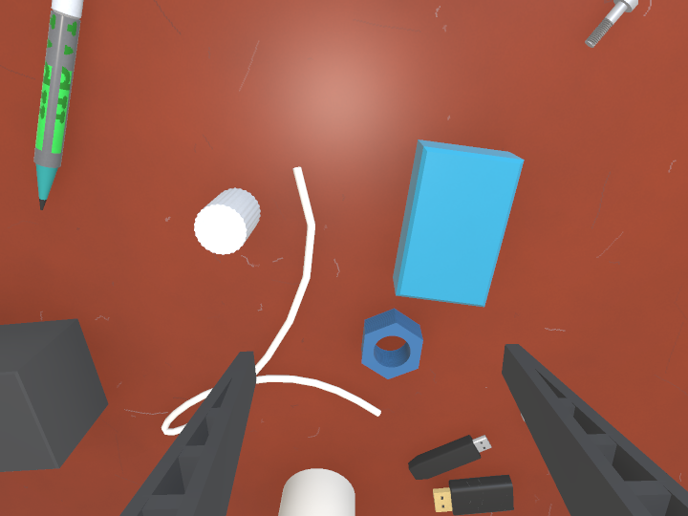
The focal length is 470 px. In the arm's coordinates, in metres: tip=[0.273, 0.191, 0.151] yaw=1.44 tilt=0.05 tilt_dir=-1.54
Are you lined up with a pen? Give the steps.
Pen: at (56, 91)
Spot straight below the gripper: (372, 259)
Offset right in the image ≈ -0.119 m
Offset up in the image ≈ 0.073 m
Image right, in the arm's axes = (cos(yaw), sin(yaw)) = (cos(1.44), sin(1.44)) = (0.130, 0.991)
Image up, in the arm's axes = (-sin(yaw), cos(yaw)) = (-0.991, 0.130)
Move = offset right × image right + offset up × image up = -0.119 × (0.130, 0.991) + 0.073 × (-0.991, 0.130) = (-0.088, -0.108) m
Goal = tip + move = (0.273, 0.191) + (-0.088, -0.108) = (0.185, 0.083) m
Distance to move = √((-0.088)² + (-0.108)²) = 0.139 m
Lined up (within 0.02 m)? 0.139 ≥ 0.02, so no
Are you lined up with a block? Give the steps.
Block: at (454, 222)
Spot straight below the gripper: (372, 259)
Offset right in the image ≈ 0.030 m
Offset up in the image ≈ 0.024 m
Image right, in the arm's axes = (cos(yaw), sin(yaw)) = (cos(1.44), sin(1.44)) = (0.130, 0.991)
Image up, in the arm's axes = (-sin(yaw), cos(yaw)) = (-0.991, 0.130)
Move = offset right × image right + offset up × image up = 0.030 × (0.130, 0.991) + 0.024 × (-0.991, 0.130) = (-0.020, 0.033) m
Goal = tip + move = (0.273, 0.191) + (-0.020, 0.033) = (0.253, 0.224) m
Distance to move = √((-0.020)² + 0.033²) = 0.039 m
Lined up (within 0.02 m)? 0.039 ≥ 0.02, so no
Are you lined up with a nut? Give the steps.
Nut: at (395, 357)
Spot straight below the gripper: (372, 259)
Offset right in the image ≈ 0.010 m
Offset up in the image ≈ -0.046 m
Image right, in the arm's axes = (cos(yaw), sin(yaw)) = (cos(1.44), sin(1.44)) = (0.130, 0.991)
Image up, in the arm's axes = (-sin(yaw), cos(yaw)) = (-0.991, 0.130)
Move = offset right × image right + offset up × image up = 0.010 × (0.130, 0.991) + (-0.046) × (-0.991, 0.130) = (0.047, 0.004) m
Goal = tip + move = (0.273, 0.191) + (0.047, 0.004) = (0.320, 0.195) m
Distance to move = √(0.047² + 0.004²) = 0.047 m
Lined up (within 0.02 m)? 0.047 ≥ 0.02, so no
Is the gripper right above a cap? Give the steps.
Cap: at (227, 221)
Spot straight below the gripper: (372, 259)
Offset right in the image ≈ -0.055 m
Offset up in the image ≈ 0.027 m
Image right, in the arm's axes = (cos(yaw), sin(yaw)) = (cos(1.44), sin(1.44)) = (0.130, 0.991)
Image up, in the arm's axes = (-sin(yaw), cos(yaw)) = (-0.991, 0.130)
Move = offset right × image right + offset up × image up = -0.055 × (0.130, 0.991) + 0.027 × (-0.991, 0.130) = (-0.034, -0.051) m
Goal = tip + move = (0.273, 0.191) + (-0.034, -0.051) = (0.239, 0.140) m
Distance to move = √((-0.034)² + (-0.051)²) = 0.061 m
Lined up (within 0.02 m)? 0.061 ≥ 0.02, so no
